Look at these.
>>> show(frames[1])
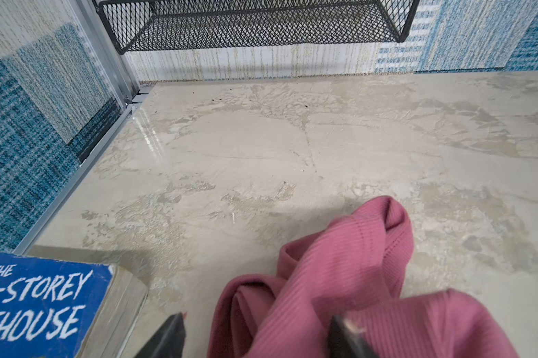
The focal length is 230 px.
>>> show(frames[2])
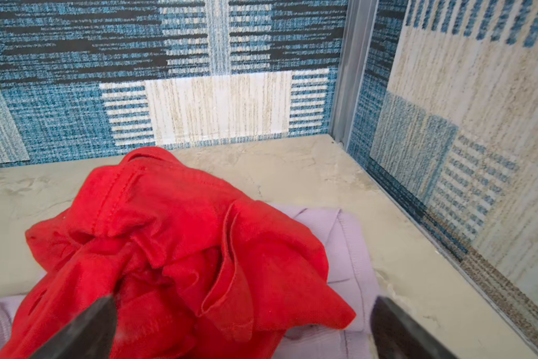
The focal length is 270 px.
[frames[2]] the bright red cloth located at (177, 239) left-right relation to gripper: left
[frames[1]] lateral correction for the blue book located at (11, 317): left
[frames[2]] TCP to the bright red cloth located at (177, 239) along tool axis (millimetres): 64
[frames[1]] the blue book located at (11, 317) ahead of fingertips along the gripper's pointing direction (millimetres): 40
